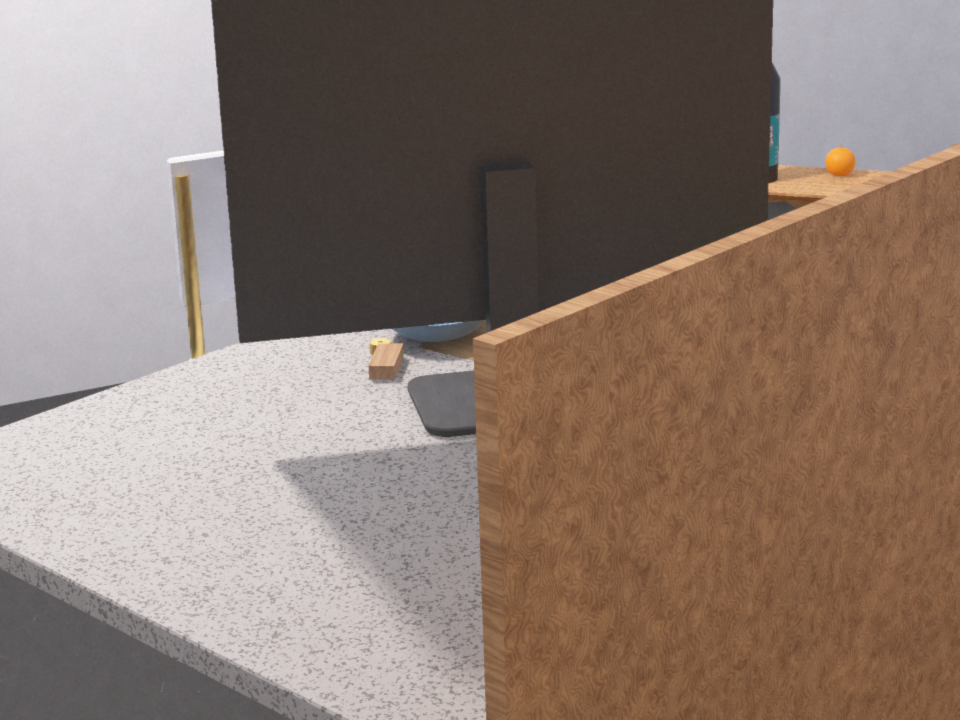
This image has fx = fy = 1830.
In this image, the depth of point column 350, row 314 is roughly 2.01 m.
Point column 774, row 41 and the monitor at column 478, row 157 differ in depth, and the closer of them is the monitor at column 478, row 157.
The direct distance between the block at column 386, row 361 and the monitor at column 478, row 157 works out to 0.32 m.
